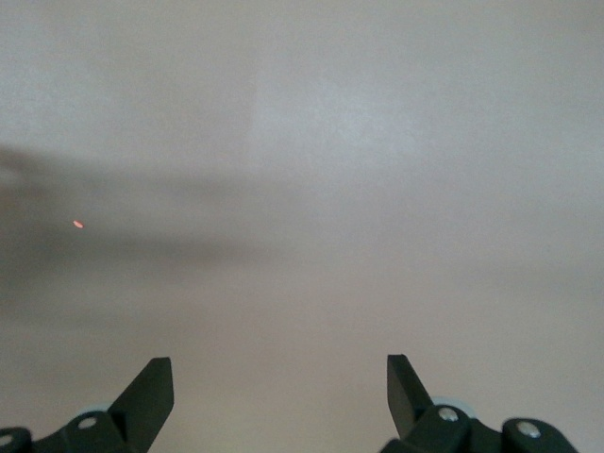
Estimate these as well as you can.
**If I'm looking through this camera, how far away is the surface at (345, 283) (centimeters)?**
55.3

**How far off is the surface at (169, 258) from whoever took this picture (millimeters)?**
528

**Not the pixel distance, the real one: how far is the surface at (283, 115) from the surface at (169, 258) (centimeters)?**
26.0

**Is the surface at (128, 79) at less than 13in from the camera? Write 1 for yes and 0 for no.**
0

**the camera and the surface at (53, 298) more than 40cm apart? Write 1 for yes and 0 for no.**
1

